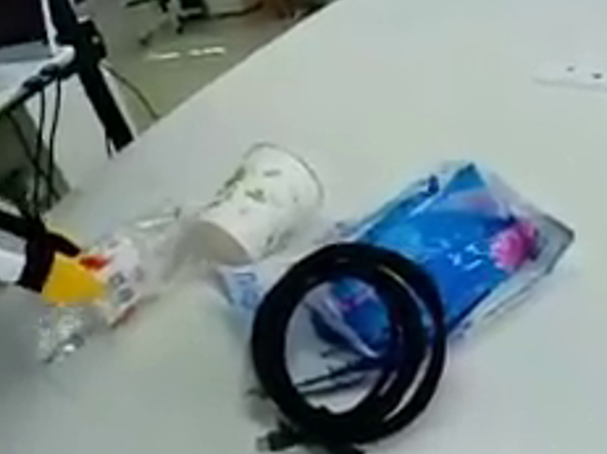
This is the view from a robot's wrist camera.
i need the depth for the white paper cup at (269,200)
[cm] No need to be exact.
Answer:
39 cm.
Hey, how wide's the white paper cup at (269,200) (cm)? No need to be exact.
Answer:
6 cm.
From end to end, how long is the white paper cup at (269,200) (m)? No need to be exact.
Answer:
0.09 m.
